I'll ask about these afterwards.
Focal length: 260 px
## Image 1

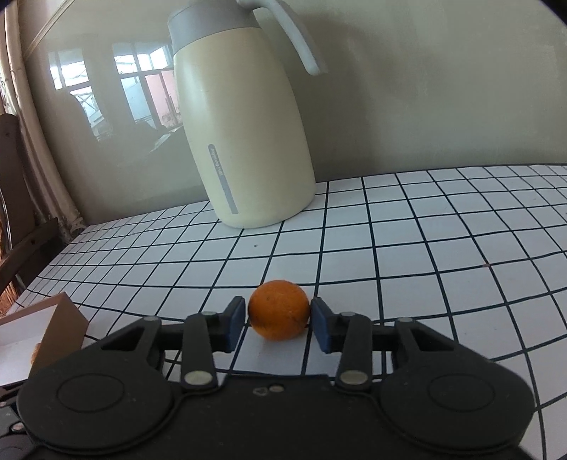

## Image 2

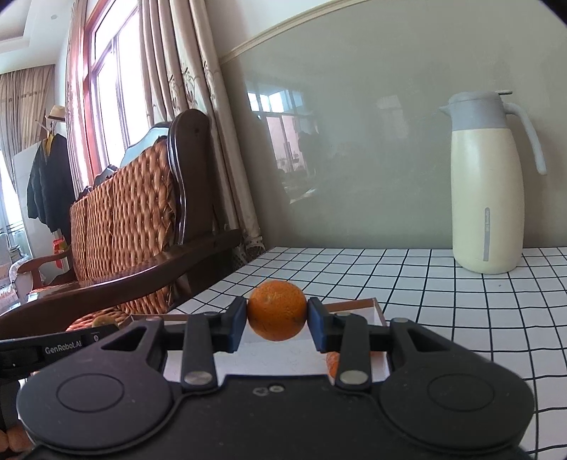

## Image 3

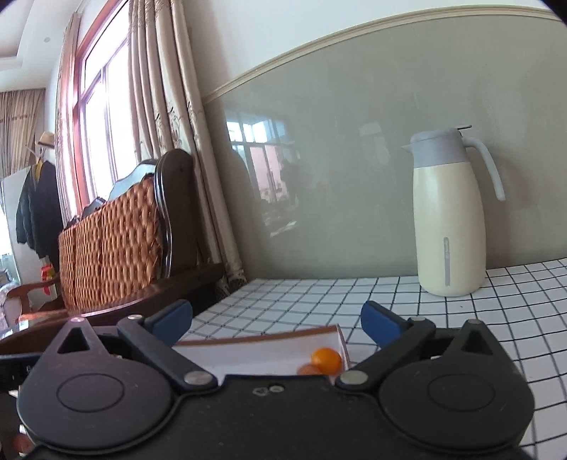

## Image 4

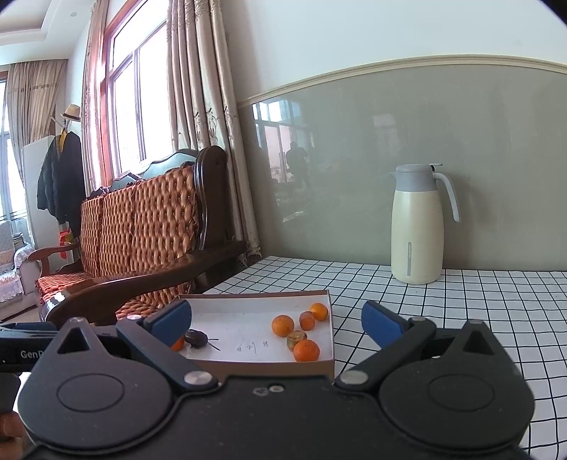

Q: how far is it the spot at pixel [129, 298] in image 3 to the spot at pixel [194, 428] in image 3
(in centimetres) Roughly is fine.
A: 57
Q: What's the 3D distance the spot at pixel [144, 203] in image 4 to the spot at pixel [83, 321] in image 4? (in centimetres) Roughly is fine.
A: 109
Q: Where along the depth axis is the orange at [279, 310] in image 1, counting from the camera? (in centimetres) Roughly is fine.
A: 13
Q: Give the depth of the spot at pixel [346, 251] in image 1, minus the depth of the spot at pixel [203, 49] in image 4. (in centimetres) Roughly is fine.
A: -54
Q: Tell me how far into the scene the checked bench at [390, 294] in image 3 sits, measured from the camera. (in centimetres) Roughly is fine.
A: 44
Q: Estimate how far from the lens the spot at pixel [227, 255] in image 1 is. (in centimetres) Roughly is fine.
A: 27
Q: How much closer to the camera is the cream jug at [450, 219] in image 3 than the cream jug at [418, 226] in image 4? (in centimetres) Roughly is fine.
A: 18
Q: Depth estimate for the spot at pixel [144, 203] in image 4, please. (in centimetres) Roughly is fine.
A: 102
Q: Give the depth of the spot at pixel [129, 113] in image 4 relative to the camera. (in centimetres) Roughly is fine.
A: 147
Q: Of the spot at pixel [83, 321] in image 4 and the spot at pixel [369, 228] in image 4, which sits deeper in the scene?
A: spot at pixel [369, 228] in image 4
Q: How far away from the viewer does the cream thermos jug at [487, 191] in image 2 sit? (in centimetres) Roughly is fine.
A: 27
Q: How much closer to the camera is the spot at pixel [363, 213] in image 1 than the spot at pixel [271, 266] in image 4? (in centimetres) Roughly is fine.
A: 54
